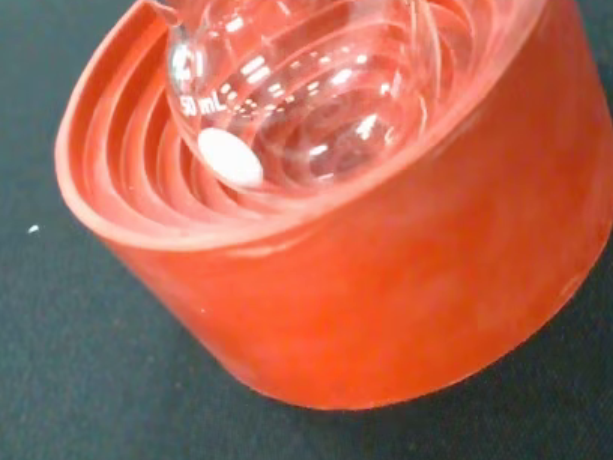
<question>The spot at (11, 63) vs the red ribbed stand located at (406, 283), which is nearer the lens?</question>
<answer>The red ribbed stand located at (406, 283)</answer>
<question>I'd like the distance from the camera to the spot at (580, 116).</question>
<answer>Around 15.1 cm</answer>
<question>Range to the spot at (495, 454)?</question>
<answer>Around 14.8 cm</answer>
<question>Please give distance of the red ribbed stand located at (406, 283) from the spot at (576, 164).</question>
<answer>Around 3.6 cm</answer>
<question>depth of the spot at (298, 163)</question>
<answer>Around 15.9 cm</answer>
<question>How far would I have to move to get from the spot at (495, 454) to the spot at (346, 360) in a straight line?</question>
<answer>Around 2.8 cm</answer>
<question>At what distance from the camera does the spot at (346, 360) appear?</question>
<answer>Around 15.3 cm</answer>
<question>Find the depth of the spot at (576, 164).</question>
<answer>Around 15.1 cm</answer>
